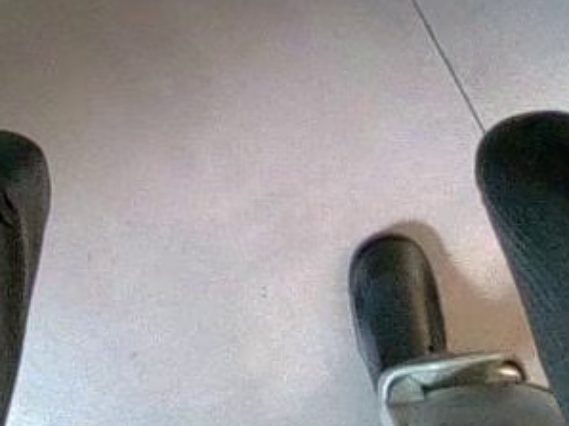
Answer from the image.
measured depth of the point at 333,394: 26 inches
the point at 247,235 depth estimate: 26 inches
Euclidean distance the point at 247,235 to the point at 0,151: 22 inches
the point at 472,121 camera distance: 25 inches
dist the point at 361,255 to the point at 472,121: 5 inches
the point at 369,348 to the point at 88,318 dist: 9 inches
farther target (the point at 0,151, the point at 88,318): the point at 88,318
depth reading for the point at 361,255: 25 inches
